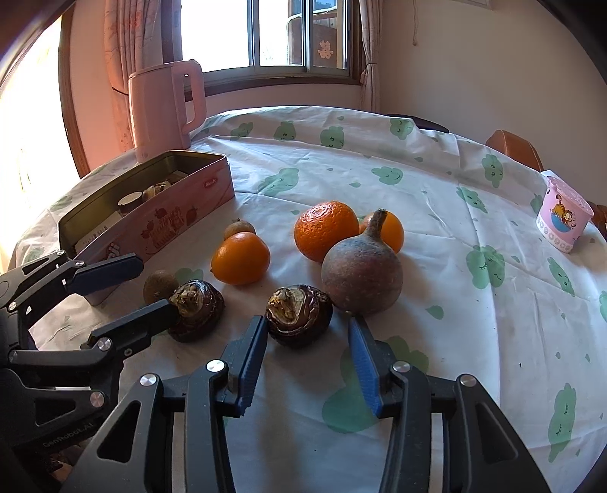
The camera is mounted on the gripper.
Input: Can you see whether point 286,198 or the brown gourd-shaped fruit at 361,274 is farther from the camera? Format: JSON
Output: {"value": "point 286,198"}
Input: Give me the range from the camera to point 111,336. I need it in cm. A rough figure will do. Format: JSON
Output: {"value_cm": 8}
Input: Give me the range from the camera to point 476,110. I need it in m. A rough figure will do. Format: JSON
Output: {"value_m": 1.39}
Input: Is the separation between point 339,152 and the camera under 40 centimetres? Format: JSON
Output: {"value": true}
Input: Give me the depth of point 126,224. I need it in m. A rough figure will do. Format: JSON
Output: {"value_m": 0.15}
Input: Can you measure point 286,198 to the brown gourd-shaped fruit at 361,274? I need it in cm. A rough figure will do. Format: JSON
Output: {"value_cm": 16}
